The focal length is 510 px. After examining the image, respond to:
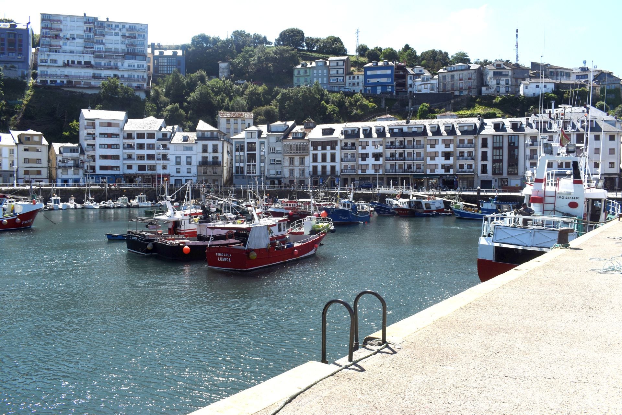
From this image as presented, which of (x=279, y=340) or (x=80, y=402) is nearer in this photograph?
(x=80, y=402)

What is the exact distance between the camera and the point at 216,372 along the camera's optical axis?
1525 cm

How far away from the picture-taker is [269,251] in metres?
31.7

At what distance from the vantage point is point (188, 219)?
133ft

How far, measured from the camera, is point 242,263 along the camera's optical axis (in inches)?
1195

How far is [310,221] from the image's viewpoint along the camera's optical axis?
41062mm

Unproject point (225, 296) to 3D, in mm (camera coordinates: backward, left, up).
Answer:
(-24656, 4161, -4335)

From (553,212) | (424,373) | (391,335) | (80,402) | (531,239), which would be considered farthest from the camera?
(553,212)

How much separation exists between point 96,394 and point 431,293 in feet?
51.3

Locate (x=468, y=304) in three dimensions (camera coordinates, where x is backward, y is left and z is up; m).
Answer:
(-10.65, -3.32, -2.04)

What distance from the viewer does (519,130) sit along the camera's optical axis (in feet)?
256

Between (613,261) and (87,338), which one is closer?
(613,261)

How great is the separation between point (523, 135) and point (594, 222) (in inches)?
2109

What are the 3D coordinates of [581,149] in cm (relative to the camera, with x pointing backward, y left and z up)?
(-3412, -1824, 388)

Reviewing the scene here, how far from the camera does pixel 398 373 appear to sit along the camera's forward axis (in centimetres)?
711

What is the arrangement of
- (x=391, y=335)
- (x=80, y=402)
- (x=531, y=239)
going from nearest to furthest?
(x=391, y=335) < (x=80, y=402) < (x=531, y=239)

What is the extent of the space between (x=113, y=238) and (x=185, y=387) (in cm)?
3363

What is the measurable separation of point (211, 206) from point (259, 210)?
22819 mm

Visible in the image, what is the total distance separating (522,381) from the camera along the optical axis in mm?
6844

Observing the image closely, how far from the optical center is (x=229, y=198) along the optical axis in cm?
6756

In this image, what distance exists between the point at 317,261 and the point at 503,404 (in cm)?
2817

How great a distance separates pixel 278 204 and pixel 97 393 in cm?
4911

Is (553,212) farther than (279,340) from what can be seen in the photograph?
Yes
